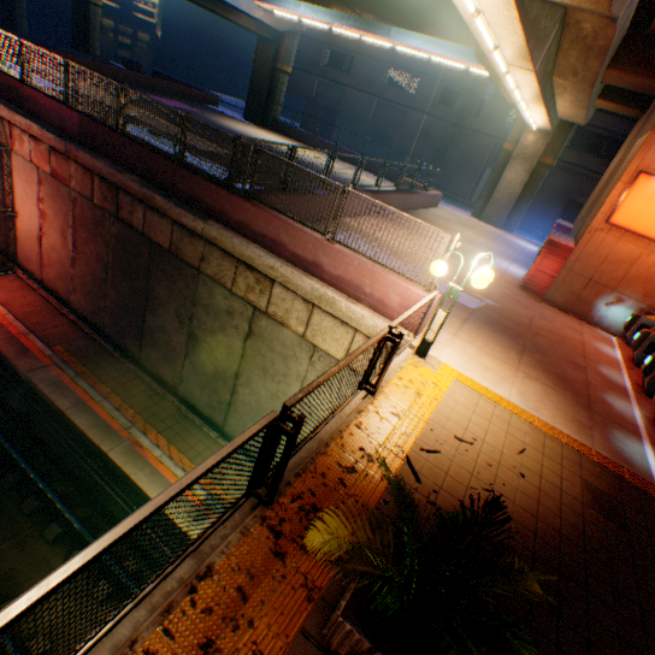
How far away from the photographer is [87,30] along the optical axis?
4096 cm

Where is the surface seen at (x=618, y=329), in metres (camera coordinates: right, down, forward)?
(9.78, 0.05, 12.84)

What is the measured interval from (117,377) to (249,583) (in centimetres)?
1159

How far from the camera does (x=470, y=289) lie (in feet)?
40.0

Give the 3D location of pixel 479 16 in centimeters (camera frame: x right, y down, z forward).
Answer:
(337, -688, 830)

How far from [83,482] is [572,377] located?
1320 cm

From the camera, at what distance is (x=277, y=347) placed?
9.95m

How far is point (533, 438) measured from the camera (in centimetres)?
633

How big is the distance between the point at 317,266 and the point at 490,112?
33.7 metres

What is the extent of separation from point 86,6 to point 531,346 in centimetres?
5503

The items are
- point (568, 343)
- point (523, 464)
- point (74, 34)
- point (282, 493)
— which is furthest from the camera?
point (74, 34)

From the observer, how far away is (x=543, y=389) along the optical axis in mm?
7925

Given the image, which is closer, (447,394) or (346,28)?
(447,394)

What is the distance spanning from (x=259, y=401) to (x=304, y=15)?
2552 cm

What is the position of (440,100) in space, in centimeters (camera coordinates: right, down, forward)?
(1084, -2187, 3641)

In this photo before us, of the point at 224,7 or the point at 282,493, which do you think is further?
the point at 224,7

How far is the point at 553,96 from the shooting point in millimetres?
16327

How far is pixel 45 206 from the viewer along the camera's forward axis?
13803mm

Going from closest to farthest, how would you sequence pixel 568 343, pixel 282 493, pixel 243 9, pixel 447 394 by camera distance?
pixel 282 493 < pixel 447 394 < pixel 568 343 < pixel 243 9

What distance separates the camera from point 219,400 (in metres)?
11.8

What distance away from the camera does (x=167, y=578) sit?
3205 millimetres

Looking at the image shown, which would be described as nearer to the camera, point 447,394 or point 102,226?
point 447,394

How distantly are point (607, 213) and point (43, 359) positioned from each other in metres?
18.7
